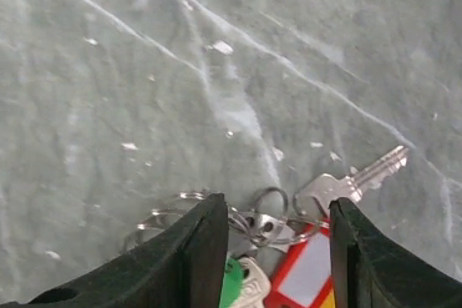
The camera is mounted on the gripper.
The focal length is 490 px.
- Consider two statements: the red-tagged key at pixel [303, 279] is to the right of the green-tagged key at pixel [233, 286], and the red-tagged key at pixel [303, 279] is to the left of the green-tagged key at pixel [233, 286]. Which statement fails, the second claim or the first claim?
- the second claim
- If someone blew on the red-tagged key at pixel [303, 279] from the side facing the middle of the photo, which way would it drift in the image, right or left?
- right
